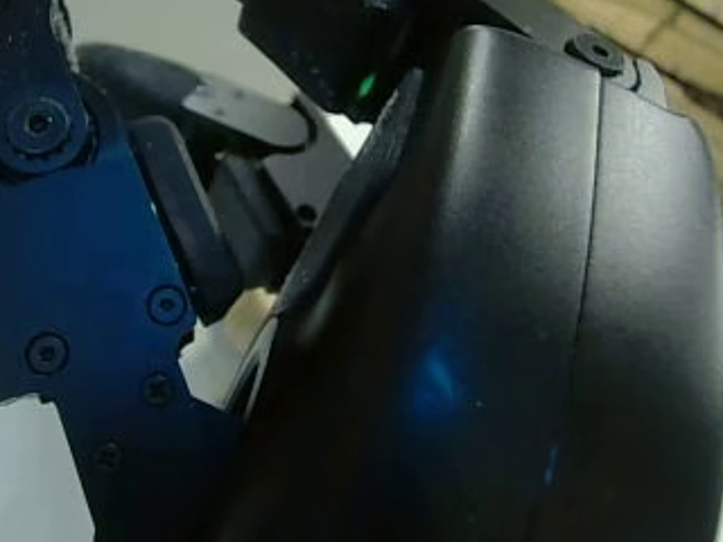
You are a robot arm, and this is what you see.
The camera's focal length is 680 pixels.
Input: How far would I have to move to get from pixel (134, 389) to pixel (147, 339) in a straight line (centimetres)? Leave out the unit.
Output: 0.5
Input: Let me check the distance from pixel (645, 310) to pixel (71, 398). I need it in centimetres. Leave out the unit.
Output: 5.6
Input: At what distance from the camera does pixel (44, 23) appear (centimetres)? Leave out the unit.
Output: 6.7
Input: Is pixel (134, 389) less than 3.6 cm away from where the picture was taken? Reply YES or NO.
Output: NO
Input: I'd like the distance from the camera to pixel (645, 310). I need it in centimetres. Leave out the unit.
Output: 6.6
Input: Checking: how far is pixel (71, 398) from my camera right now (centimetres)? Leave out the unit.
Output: 6.9
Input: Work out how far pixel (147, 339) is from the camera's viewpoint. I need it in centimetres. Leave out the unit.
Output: 7.1
